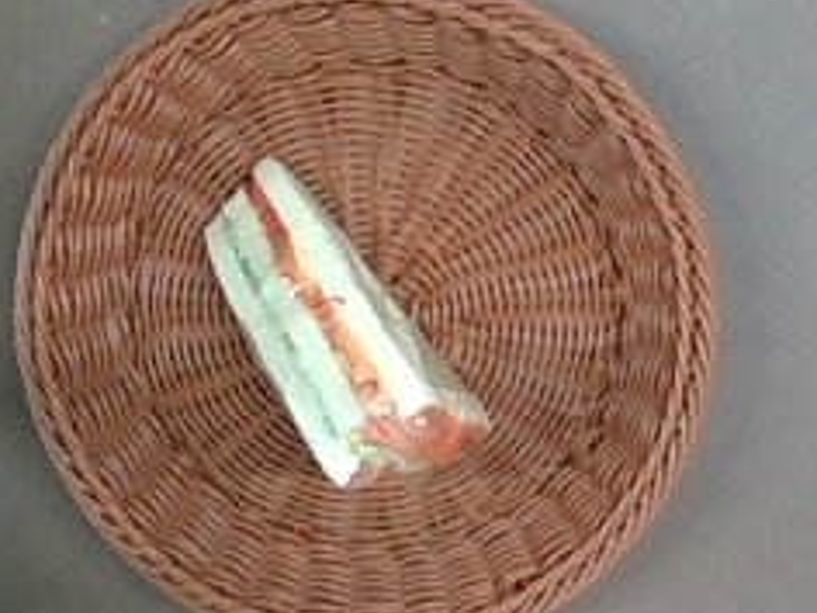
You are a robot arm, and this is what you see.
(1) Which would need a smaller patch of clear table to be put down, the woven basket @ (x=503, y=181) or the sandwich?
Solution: the sandwich
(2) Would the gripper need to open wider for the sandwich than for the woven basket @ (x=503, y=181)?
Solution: no
